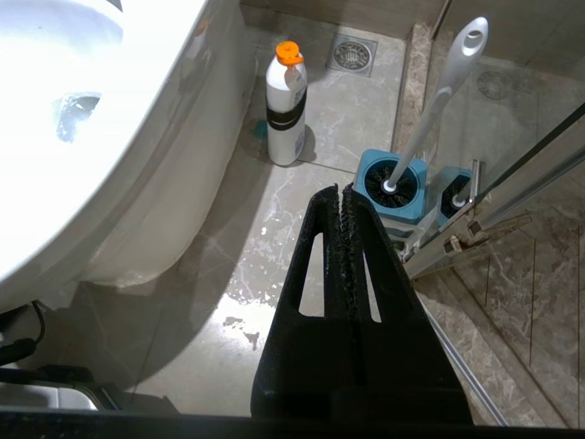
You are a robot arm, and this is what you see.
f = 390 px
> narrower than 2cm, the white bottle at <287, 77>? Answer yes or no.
no
